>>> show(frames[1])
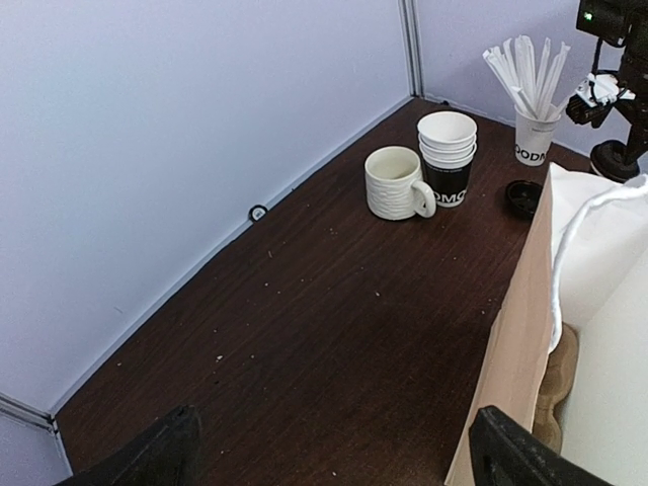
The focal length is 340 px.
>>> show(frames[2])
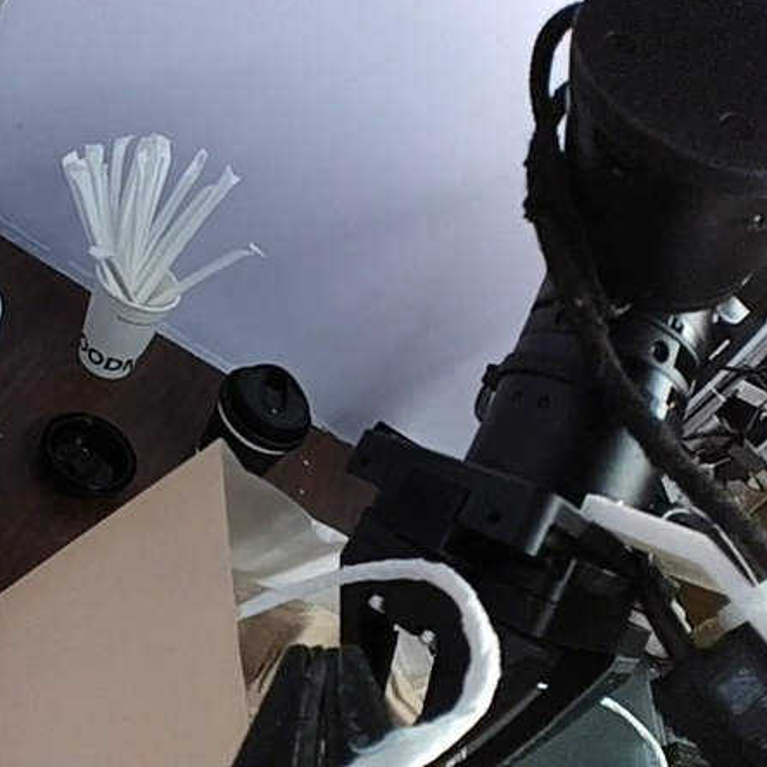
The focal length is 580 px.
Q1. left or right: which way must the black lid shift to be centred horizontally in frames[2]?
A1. right

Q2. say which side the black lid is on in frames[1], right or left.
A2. right

